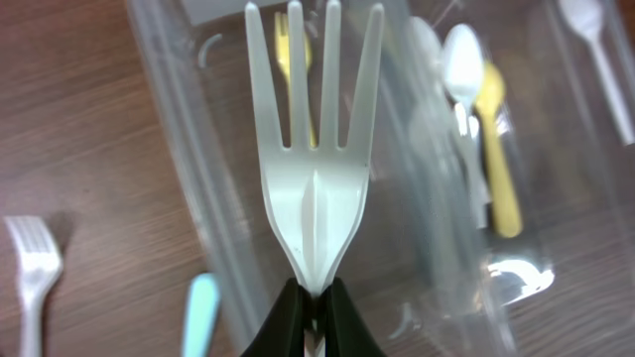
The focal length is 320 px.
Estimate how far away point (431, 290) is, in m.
0.27
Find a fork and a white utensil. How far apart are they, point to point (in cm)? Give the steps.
Fork: pixel (41, 267), depth ≈ 23.4 cm
White utensil: pixel (463, 62), depth ≈ 26.4 cm
Offset across the image ≈ 36.1 cm
Depth offset = 26.4 − 23.4 = 3.0 cm
Total distance = √(offset across the image² + depth offset²) = √(36.1² + 3.0²) = 36.2 cm
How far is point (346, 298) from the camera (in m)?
0.08
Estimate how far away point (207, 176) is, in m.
0.26
